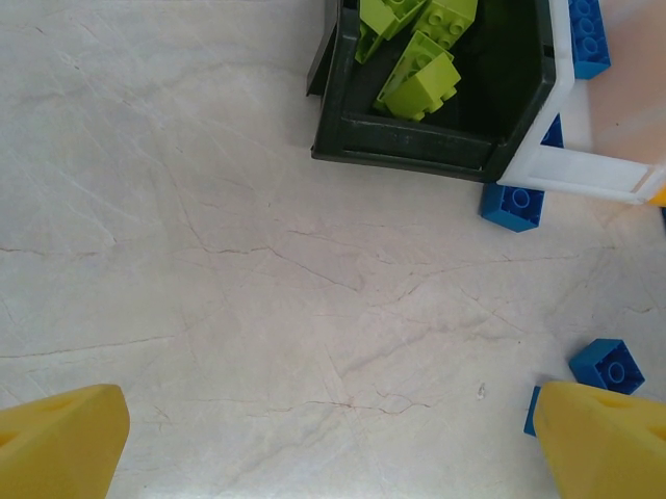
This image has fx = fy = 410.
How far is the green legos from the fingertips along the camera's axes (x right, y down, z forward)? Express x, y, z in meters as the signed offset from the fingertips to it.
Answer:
0.052, -0.128, 0.135
